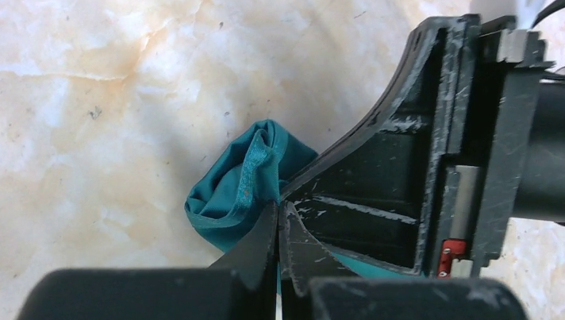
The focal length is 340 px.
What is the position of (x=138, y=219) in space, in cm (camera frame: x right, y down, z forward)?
(-7.0, 2.9, 16.6)

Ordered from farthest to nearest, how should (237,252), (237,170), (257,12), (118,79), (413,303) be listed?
1. (257,12)
2. (118,79)
3. (237,170)
4. (237,252)
5. (413,303)

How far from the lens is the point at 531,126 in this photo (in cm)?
12.0

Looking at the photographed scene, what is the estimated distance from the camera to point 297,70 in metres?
0.218

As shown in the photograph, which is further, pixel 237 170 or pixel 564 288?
pixel 564 288

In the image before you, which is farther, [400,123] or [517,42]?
[400,123]

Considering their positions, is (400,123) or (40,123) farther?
(40,123)

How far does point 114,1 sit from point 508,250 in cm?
31.5

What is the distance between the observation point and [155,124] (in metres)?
0.178

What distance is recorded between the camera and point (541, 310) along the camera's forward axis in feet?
0.863

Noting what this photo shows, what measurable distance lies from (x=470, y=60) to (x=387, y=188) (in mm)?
55

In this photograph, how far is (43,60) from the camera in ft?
0.534

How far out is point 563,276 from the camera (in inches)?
11.05

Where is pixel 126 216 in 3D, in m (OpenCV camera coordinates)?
(-0.075, 0.027, 0.164)

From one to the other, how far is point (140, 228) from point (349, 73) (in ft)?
0.532

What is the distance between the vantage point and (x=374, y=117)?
137 mm

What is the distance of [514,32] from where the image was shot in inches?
4.00

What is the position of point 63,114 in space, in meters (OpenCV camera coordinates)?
(-0.105, -0.022, 0.162)

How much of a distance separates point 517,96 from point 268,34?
147 millimetres

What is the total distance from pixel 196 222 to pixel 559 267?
304 millimetres

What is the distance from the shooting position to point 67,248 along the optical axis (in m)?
0.152

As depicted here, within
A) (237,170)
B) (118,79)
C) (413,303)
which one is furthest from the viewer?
(118,79)
